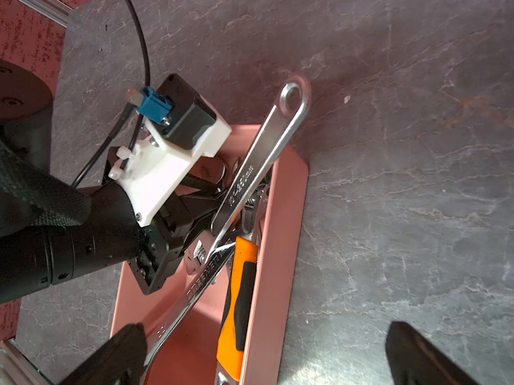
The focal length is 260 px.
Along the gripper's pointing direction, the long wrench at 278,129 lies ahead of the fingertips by 11.3 cm.
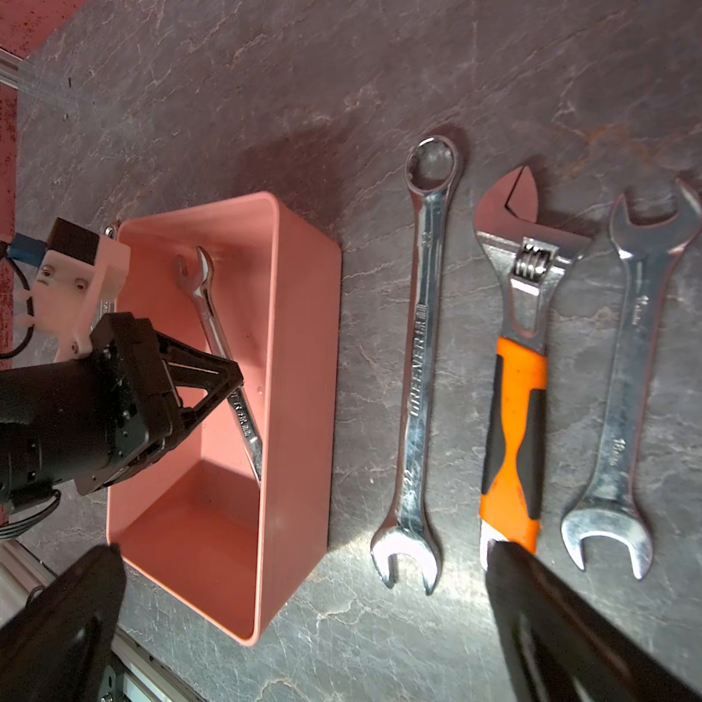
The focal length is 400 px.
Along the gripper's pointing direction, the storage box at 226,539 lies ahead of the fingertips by 15.5 cm.
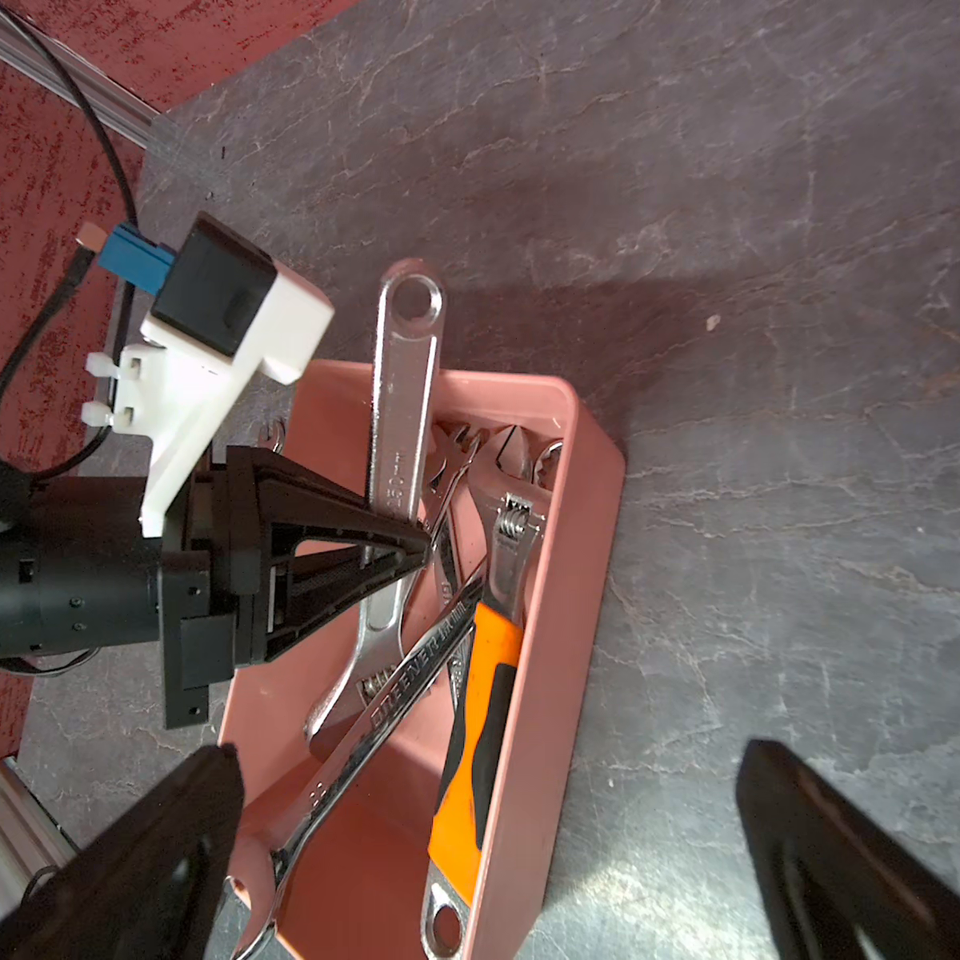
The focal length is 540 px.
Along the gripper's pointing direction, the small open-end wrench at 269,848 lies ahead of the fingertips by 8.1 cm.
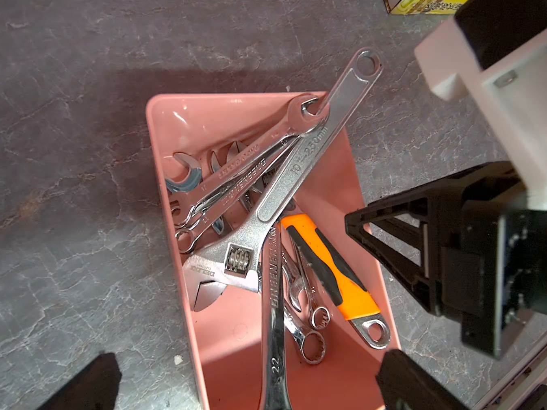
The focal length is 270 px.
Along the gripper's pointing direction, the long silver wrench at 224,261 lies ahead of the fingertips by 12.2 cm.
